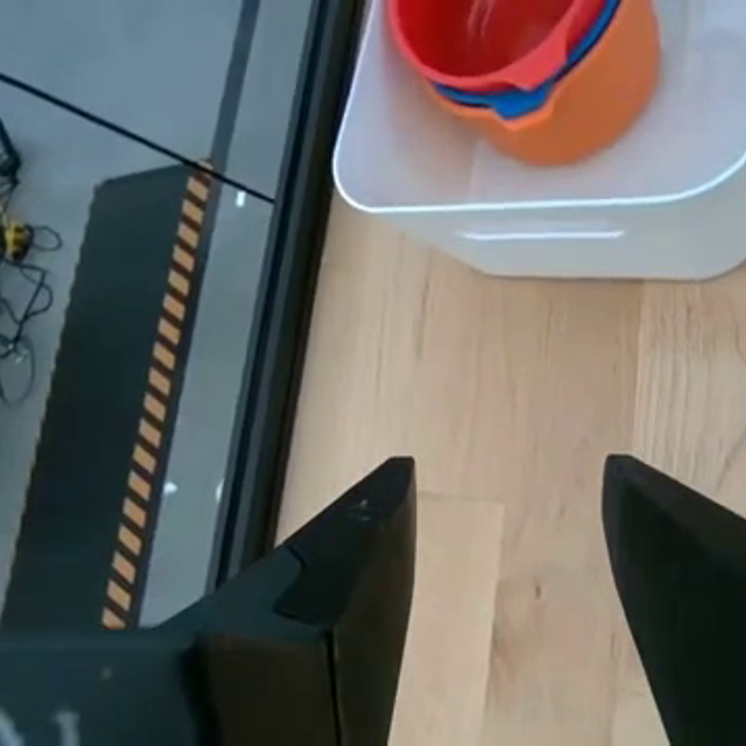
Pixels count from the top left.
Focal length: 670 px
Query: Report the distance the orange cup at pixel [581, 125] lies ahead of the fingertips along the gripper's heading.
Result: To be level with the orange cup at pixel [581, 125], the gripper must still advance 15.8 cm.
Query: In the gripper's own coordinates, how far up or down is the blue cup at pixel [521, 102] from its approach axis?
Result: The gripper's vertical error to the blue cup at pixel [521, 102], expressed in its own frame, is 6.6 cm up.
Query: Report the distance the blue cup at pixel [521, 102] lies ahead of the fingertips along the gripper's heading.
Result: To be level with the blue cup at pixel [521, 102], the gripper must still advance 14.2 cm.
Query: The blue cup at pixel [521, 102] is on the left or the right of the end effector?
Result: Relative to my fingers, the blue cup at pixel [521, 102] is on my right.
